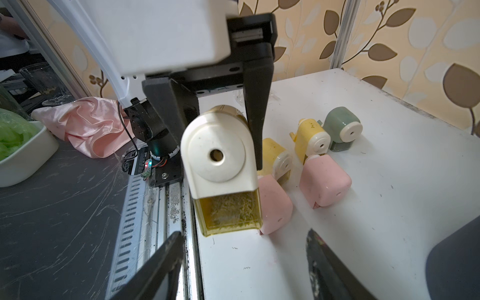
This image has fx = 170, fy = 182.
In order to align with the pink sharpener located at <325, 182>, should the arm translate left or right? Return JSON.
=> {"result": "right"}
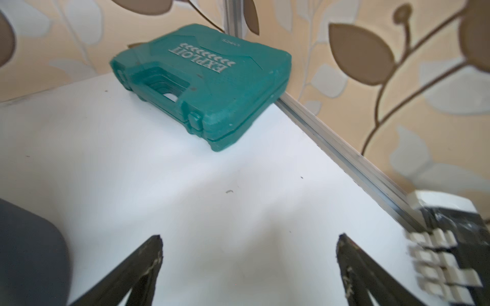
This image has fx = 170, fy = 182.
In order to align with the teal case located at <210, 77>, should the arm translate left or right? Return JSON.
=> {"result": "left"}
